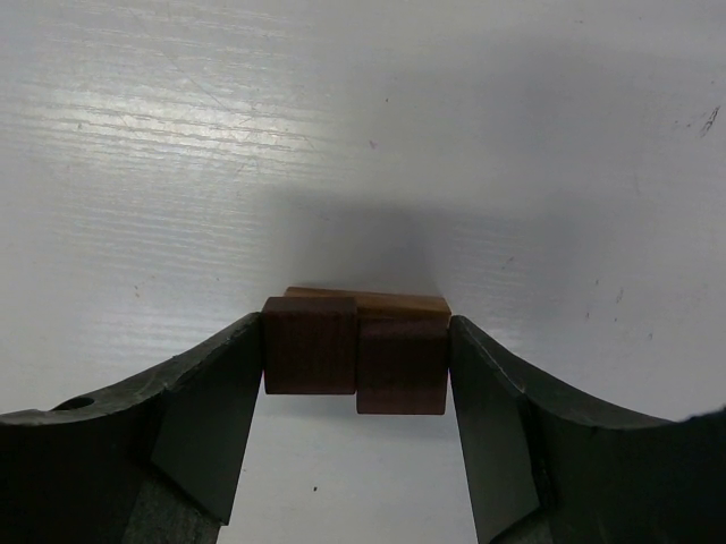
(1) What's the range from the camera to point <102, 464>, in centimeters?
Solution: 6.1 cm
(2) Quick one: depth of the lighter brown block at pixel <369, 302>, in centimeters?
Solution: 15.7 cm
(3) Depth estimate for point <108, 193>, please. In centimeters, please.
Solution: 15.3 cm
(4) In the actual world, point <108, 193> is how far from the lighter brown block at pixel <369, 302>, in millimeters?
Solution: 98 mm
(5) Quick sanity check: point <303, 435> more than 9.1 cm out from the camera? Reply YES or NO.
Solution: YES
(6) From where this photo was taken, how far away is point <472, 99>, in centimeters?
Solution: 14.7 cm
